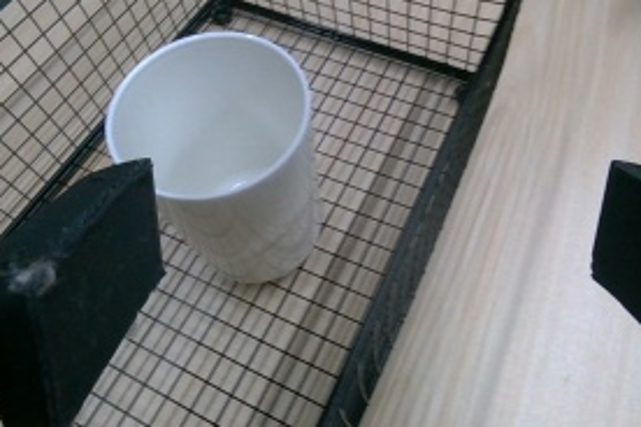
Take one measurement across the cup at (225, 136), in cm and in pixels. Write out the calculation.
Actual span ≈ 10.9 cm
Edge pixels: (153, 53), (315, 238)
Apparent span = √((315 - 153)² + (238 - 53)²) = 246 px
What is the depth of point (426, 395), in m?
0.22
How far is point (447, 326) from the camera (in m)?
0.24
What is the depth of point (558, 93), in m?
0.31
